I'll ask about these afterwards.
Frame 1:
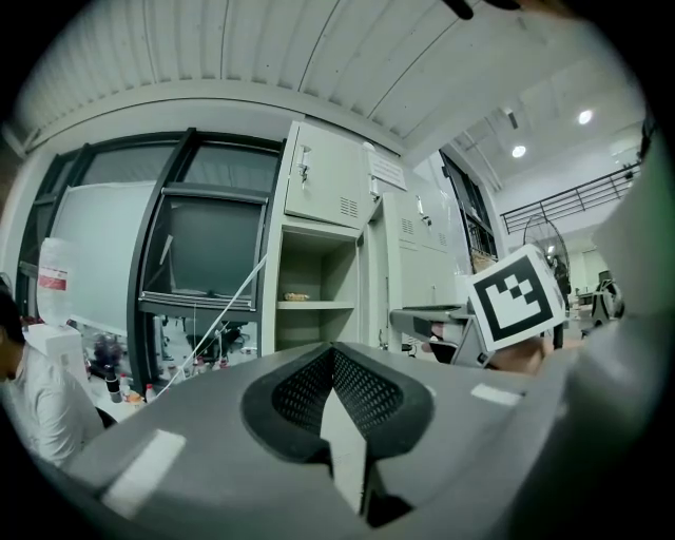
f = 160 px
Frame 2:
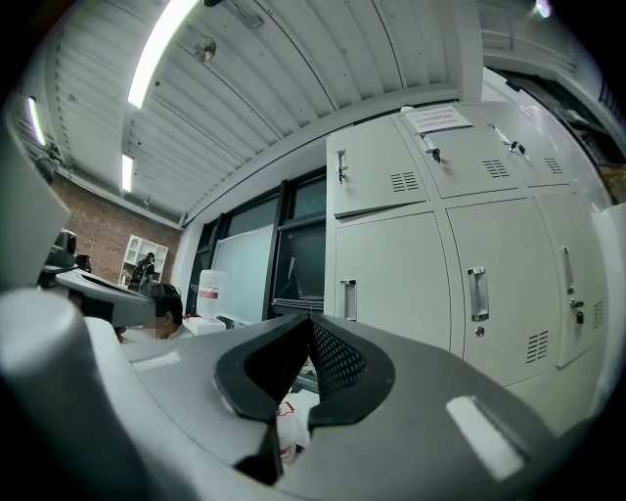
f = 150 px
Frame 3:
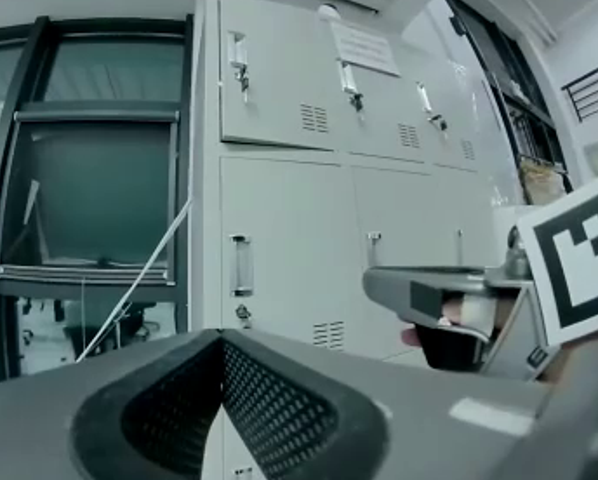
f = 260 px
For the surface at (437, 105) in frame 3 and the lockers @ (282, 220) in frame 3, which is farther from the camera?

the surface at (437, 105) in frame 3

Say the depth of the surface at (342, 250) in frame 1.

0.640 m

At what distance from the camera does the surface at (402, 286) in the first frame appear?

0.558 m

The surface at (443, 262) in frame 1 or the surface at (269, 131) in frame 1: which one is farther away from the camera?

the surface at (269, 131) in frame 1

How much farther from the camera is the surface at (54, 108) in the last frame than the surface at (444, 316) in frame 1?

0.647 m

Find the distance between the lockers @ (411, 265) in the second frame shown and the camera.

0.288 m

